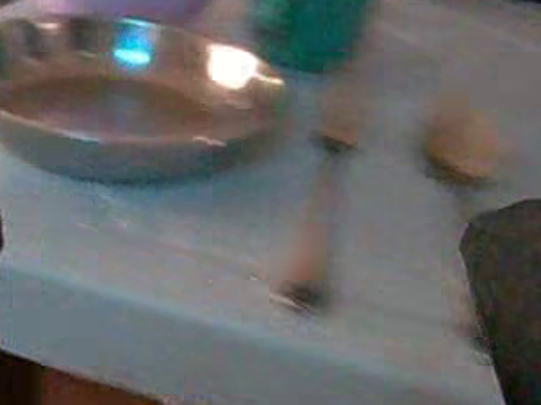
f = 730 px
Let me know the depth of the spoon at (461, 143). Tell me briefly.
=> Close to 371 mm.
Is point (170, 106) set back farther from the camera than the fork at (311, 211)?
=> yes
I want to know how far point (320, 254) is from the fork at (311, 211). Tell me briefly.
=> Best guess: 31 mm.
Estimate the camera's range to point (320, 254). Tell me briefly.
=> I'd estimate 280 mm.
Depth ordering question: point (338, 330) in front of point (116, 193) relative to the camera?
=> yes
Does point (306, 116) lie beyond 900 mm of the camera?
=> no
How far back from the lens is point (388, 302)? Tell me briefly.
=> Depth: 264 mm.
Camera-to-point (179, 245) range? Tell me briefly.
=> Somewhere near 264 mm.
